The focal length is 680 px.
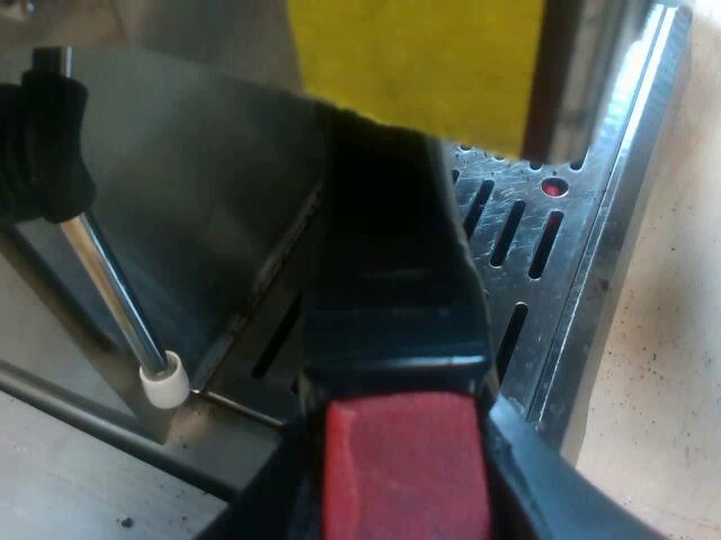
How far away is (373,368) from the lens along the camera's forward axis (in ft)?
0.27

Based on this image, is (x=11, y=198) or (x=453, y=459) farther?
(x=11, y=198)

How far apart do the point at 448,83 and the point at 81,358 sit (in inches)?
7.21

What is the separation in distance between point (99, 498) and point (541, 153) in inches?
8.37

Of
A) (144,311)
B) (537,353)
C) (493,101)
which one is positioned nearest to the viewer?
(493,101)

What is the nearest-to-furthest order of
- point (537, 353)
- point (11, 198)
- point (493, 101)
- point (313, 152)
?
1. point (493, 101)
2. point (11, 198)
3. point (537, 353)
4. point (313, 152)

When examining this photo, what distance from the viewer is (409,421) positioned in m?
0.08

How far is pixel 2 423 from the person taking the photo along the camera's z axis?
0.25 meters

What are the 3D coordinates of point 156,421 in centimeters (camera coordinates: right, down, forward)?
(-7.3, 4.6, 23.5)

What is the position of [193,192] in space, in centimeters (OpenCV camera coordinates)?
(-5.6, -3.0, 21.8)

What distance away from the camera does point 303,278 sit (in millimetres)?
271

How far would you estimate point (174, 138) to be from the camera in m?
0.20

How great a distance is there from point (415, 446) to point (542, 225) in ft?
0.70

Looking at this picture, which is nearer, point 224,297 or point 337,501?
point 337,501

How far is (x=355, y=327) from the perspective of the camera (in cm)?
8.4

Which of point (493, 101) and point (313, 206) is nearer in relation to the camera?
point (493, 101)

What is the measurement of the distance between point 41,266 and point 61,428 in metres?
0.09

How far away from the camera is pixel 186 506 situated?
0.747ft

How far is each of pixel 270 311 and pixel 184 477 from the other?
6.8cm

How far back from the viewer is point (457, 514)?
3.16 inches

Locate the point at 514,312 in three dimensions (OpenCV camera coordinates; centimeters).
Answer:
(5.5, 0.9, 25.8)

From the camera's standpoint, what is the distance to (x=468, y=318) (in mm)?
84

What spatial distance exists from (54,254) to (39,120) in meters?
0.05
